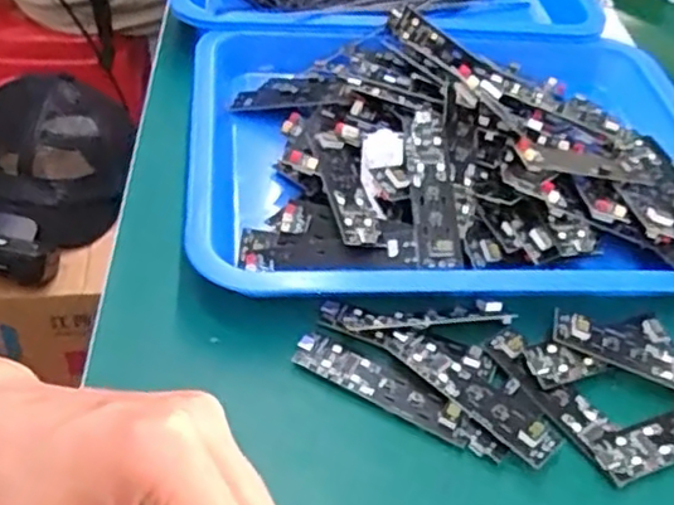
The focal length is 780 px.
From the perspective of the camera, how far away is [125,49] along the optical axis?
119.9 centimetres

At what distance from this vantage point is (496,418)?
361 millimetres

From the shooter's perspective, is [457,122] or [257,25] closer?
[457,122]

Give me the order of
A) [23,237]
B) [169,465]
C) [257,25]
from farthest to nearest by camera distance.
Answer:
1. [23,237]
2. [257,25]
3. [169,465]

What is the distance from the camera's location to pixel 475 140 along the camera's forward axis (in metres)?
0.45

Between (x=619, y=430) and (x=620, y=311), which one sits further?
(x=620, y=311)

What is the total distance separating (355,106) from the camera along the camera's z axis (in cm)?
46.5

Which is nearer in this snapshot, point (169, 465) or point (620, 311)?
point (169, 465)

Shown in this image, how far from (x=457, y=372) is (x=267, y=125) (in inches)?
9.14

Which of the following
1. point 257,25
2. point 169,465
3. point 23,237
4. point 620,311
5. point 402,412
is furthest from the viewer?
point 23,237

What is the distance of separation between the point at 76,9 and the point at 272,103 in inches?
27.78

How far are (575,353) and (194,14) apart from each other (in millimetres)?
360

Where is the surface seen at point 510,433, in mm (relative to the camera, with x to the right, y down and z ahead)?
(79, 83, 355)

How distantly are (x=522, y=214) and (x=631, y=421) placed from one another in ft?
0.42

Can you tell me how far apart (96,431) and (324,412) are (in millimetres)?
157

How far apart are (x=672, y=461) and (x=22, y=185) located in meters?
0.59

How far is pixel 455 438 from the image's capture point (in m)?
0.36

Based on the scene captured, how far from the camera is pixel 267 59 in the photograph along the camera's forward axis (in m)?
0.56

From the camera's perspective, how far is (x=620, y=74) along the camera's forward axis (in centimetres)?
59.1

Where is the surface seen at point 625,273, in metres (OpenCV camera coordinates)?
(0.150, 0.011, 0.408)

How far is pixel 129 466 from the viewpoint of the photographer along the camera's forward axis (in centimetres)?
21.7

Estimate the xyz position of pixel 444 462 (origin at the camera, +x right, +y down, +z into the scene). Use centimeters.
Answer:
(4.9, 9.6, 35.4)

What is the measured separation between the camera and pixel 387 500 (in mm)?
333
